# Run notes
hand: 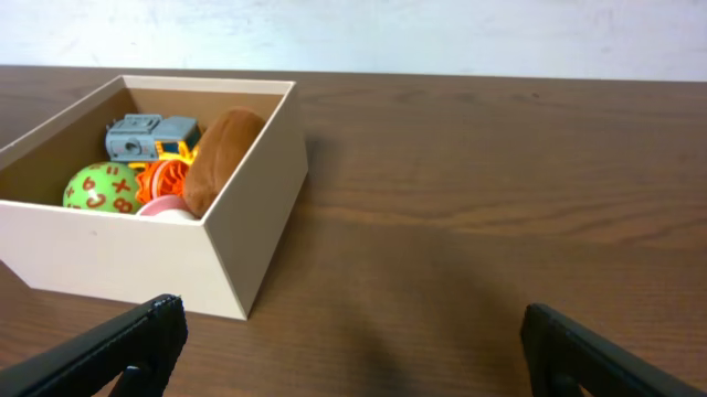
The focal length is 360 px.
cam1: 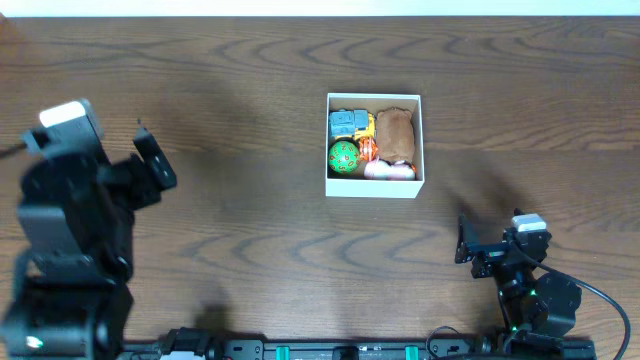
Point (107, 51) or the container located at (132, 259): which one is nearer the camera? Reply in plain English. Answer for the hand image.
The container located at (132, 259).

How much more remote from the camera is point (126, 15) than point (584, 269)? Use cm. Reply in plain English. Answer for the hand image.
Around 29.7 cm deeper.

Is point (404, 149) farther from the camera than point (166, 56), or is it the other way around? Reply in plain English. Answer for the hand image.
Looks like point (166, 56).

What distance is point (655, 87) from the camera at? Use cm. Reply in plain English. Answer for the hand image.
52.6 cm from the camera.

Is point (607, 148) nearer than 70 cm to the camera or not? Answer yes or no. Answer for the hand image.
yes

